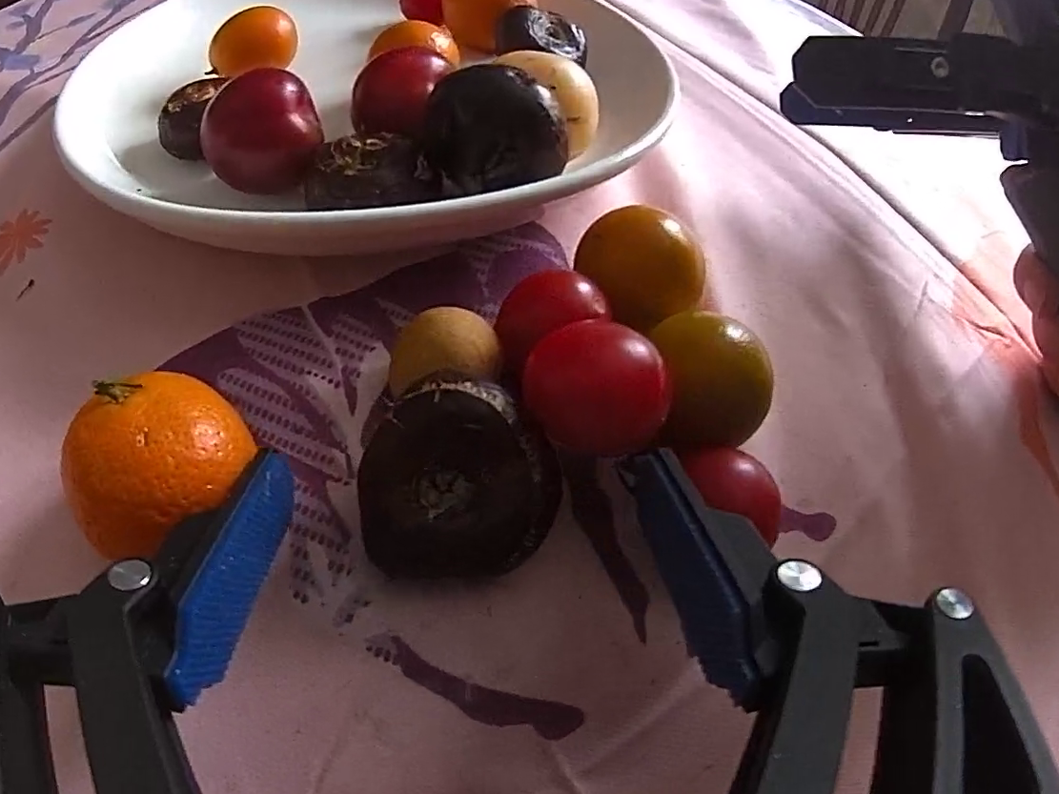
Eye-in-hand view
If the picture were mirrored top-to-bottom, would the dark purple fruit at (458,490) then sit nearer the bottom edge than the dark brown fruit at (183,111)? no
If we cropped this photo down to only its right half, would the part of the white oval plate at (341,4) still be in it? no
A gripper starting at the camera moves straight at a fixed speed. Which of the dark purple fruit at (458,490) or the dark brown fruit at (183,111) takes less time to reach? the dark purple fruit
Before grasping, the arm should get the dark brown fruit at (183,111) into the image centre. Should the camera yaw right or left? left
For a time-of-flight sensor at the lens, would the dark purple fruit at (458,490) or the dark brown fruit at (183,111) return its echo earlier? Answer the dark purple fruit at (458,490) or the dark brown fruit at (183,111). the dark purple fruit
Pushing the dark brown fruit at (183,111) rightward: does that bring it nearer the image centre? yes
